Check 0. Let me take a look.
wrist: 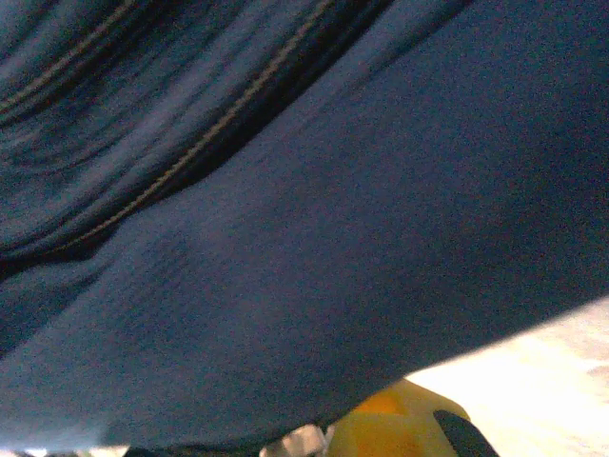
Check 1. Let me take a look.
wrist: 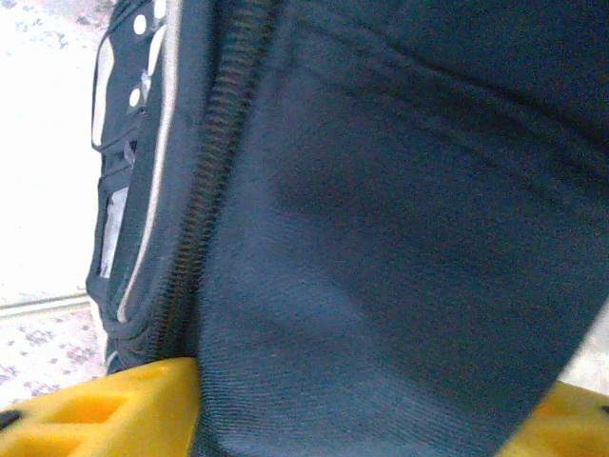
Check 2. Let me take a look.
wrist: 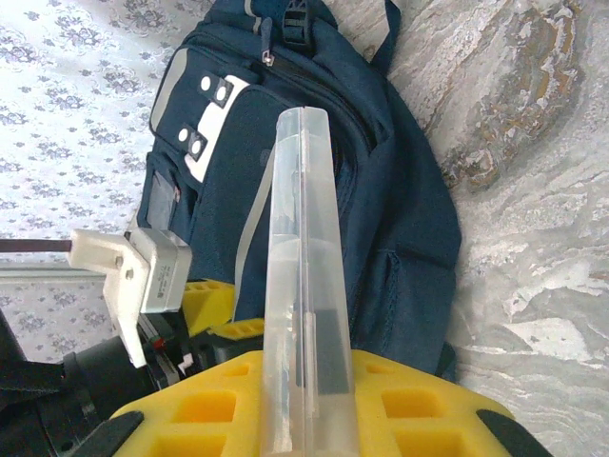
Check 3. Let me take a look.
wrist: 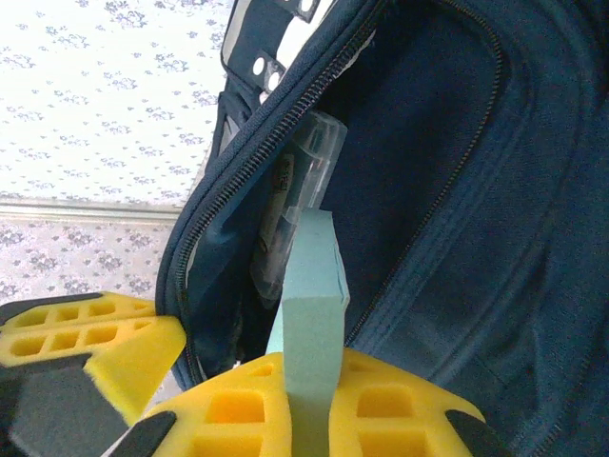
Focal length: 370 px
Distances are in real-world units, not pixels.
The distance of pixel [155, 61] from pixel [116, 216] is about 48.2 cm.
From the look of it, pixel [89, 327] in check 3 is 14.6 cm from the camera.
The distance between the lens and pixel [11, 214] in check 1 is 57.7 cm.
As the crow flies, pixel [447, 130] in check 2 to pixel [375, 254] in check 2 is 9.7 cm.
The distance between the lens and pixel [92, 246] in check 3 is 85.5 cm.
